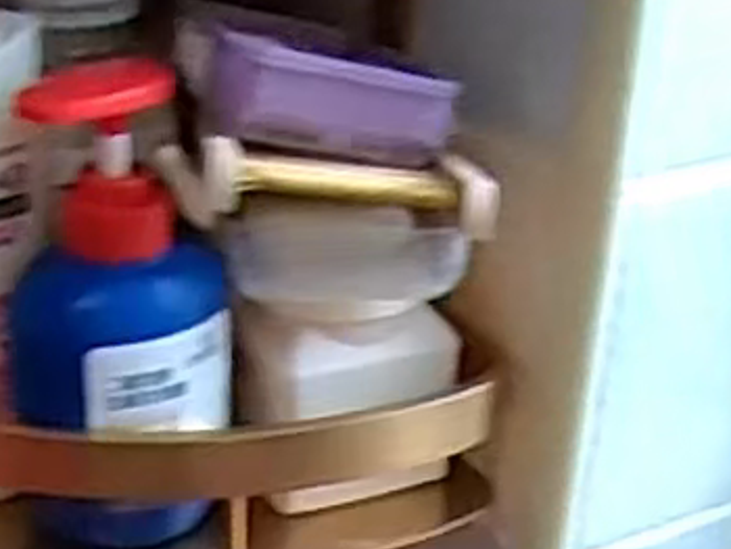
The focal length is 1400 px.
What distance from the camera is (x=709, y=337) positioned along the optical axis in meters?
0.519

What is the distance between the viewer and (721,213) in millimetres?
490

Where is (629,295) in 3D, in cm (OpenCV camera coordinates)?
(8.9, 0.7, 48.3)

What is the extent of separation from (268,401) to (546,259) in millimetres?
107

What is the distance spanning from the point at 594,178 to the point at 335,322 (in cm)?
9.8

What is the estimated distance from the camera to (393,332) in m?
0.486

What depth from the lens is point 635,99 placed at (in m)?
0.448

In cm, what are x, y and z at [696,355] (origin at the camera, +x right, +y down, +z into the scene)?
(12.0, 3.0, 52.0)

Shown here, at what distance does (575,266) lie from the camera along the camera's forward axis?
0.478m

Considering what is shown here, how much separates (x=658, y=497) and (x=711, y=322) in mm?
74

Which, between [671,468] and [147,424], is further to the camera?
[671,468]

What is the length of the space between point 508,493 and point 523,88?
151 mm

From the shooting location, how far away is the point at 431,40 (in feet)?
1.664

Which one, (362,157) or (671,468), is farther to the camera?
(671,468)

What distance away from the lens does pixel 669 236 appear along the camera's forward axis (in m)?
0.480

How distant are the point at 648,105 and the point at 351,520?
18.2 centimetres

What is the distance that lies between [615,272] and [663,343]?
0.148 feet

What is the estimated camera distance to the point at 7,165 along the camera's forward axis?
0.451m

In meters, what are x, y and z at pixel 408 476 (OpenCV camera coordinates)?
(0.016, 0.075, 0.519)

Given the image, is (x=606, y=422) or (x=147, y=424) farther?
(x=606, y=422)

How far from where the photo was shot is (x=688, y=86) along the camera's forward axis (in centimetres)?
45.5
